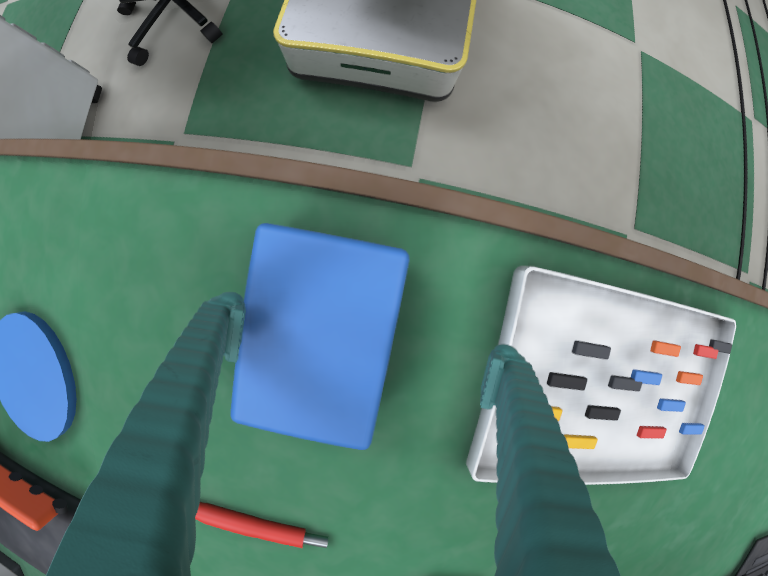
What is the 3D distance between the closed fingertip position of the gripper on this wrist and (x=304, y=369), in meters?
0.057

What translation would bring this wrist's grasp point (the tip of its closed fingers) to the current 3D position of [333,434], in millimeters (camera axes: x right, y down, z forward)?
(-29, 79, 20)

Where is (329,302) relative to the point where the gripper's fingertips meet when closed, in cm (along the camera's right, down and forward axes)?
(-2.9, -3.6, 1.1)

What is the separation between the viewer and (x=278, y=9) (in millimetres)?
1091

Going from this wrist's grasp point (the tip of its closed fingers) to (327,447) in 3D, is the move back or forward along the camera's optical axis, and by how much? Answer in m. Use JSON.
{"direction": "forward", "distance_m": 0.113}

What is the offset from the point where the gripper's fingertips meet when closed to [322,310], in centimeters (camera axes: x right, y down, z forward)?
(-3.5, -2.9, 1.1)

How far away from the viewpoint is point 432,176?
1.162 meters

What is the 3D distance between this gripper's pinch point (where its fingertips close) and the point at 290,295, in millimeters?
74

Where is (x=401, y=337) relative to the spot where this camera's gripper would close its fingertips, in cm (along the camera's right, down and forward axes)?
(3.3, 0.4, 10.6)

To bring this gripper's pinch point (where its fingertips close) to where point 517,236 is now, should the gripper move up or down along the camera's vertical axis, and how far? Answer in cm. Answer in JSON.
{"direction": "up", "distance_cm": 10.3}

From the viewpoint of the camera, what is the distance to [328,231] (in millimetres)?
395

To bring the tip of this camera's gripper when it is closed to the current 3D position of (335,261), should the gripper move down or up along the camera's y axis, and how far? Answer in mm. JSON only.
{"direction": "up", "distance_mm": 68}

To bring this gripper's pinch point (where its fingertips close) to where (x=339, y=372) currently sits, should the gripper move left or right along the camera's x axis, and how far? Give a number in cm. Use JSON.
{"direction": "left", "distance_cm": 2.2}

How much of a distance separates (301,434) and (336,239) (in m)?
0.170

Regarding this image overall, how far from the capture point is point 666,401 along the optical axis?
0.367m

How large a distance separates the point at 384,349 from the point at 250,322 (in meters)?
0.113

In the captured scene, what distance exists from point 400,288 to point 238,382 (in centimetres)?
16.0

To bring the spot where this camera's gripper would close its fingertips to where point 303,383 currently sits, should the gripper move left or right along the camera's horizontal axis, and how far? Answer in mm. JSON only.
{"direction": "left", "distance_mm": 52}

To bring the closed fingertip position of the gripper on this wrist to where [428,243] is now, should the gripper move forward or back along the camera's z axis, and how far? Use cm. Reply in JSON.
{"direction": "forward", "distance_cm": 10.0}

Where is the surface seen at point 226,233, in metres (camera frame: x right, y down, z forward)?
(-0.168, -0.058, 0.391)
